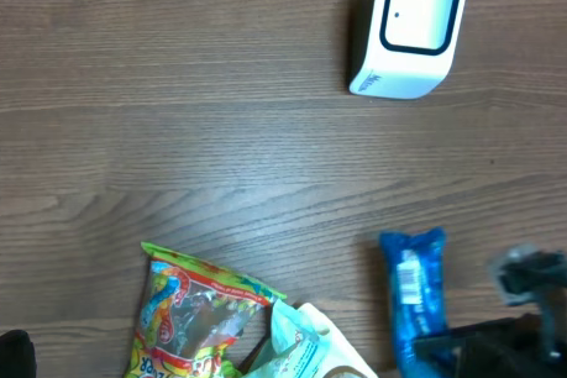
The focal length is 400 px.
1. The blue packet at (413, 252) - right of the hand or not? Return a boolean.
true
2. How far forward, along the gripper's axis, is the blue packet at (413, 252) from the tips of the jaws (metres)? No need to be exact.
~0.25 m
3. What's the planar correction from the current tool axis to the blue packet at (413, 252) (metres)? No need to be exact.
right: 0.16 m and down: 0.12 m
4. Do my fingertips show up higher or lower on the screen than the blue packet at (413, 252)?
lower
